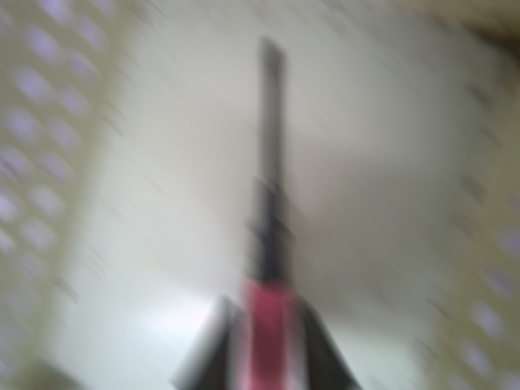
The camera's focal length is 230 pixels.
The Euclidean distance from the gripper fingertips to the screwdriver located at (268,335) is 9 millimetres.
